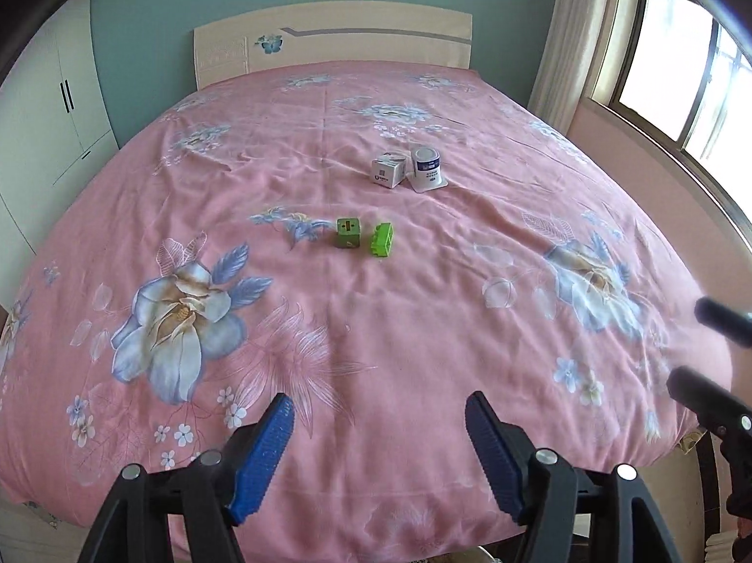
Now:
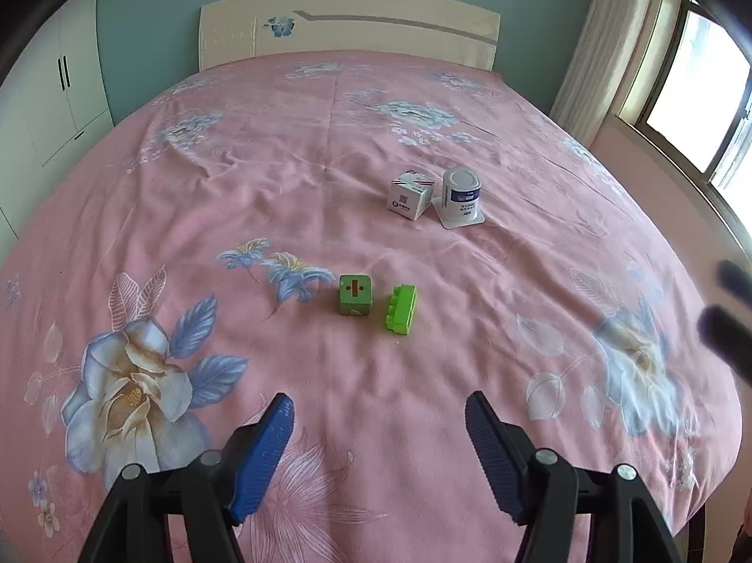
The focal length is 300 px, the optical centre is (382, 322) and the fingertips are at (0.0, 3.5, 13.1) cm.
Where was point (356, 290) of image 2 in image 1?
[349, 226]
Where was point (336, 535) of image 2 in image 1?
[336, 385]
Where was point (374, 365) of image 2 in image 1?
[364, 275]
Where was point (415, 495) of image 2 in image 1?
[397, 352]
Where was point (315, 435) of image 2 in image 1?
[322, 318]
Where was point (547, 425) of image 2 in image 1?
[502, 311]
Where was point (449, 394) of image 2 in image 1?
[421, 291]
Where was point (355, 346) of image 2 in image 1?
[350, 265]
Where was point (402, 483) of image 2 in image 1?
[387, 342]
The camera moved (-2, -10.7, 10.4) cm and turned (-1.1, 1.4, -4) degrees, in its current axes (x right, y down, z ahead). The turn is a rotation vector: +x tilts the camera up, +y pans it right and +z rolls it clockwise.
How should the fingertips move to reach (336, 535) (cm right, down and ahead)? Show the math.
Match in image 1: (336, 385)
Lens distortion: too large to triangulate
Estimated depth ≈ 18.0 cm
Right of the camera ≈ -3.4 cm
Down from the camera ≈ 15.9 cm
From the fingertips = (right, down, depth) − fingertips = (-3.4, 15.9, 18.0) − (0.0, 3.5, 13.1) = (-3.4, 12.4, 4.9) cm
Between the fingers? no
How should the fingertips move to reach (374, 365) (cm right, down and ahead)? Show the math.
Match in image 1: (364, 275)
Lens distortion: small
Corrected for the turn = (364, 275) rotated by (1.1, -1.4, 4) degrees = (360, 268)
Shift in y = 268 − 365 = -97 px
Pixels from centre = 268 − 322 = -54 px
Depth = (focal length × move down − pixels from centre × move ahead) ÷ shift = (300 × (-10.7) − (-54) × 10.4) ÷ (-97) = (-3210 − (-561.6)) ÷ (-97) = -2648.4 ÷ (-97) = 27.3 cm
Right of the camera = (x − centre x) × depth ÷ focal length = (374 − 382) × 27.3 ÷ 300 = -0.7 cm
Down from the camera = (y − centre y) × depth ÷ focal length = (365 − 322) × 27.3 ÷ 300 = 3.9 cm
From the fingertips = (right, down, depth) − fingertips = (-0.7, 3.9, 27.3) − (0.0, 3.5, 13.1) = (-0.7, 0.4, 14.2) cm
Between the fingers? no
